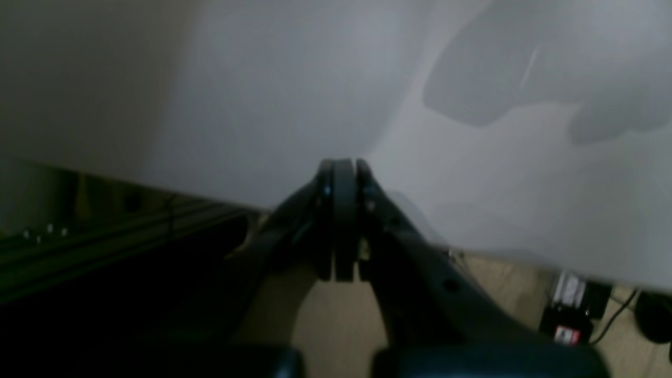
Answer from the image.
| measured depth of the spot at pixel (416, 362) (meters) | 0.04 |
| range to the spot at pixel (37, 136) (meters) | 0.26 |
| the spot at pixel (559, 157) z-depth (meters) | 0.12 |
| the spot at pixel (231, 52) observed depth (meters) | 0.17 |
